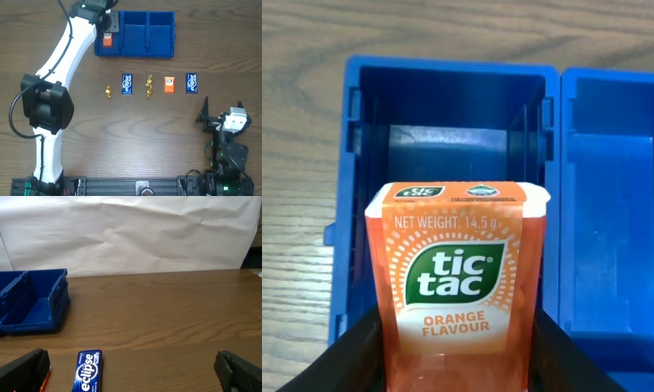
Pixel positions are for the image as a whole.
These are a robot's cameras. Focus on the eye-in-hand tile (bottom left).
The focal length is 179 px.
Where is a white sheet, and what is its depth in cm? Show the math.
Position in the image: (124, 234)
Opposite edges: (3, 236), (254, 236)
Size in pixels = 254 − 3 = 251 px
Real size ≈ 79.6 cm
Depth = focal length × real size / size in pixels = 179 × 79.6 / 251 = 56.8 cm
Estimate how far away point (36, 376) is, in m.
0.085
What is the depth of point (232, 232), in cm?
59.7
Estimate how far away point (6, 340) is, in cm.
34.6
